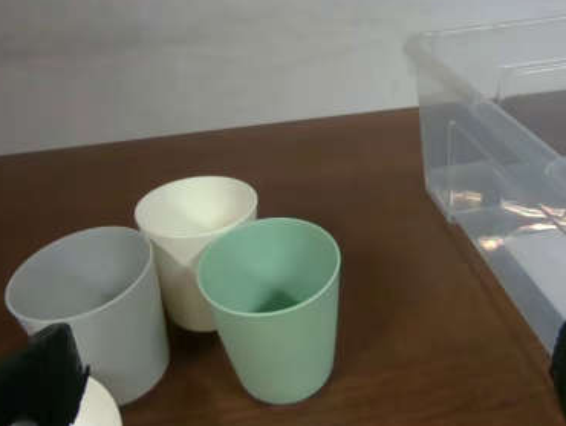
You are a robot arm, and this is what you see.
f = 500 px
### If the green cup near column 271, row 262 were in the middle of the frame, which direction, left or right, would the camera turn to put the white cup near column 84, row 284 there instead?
Left.

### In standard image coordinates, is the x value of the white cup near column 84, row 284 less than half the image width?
Yes.

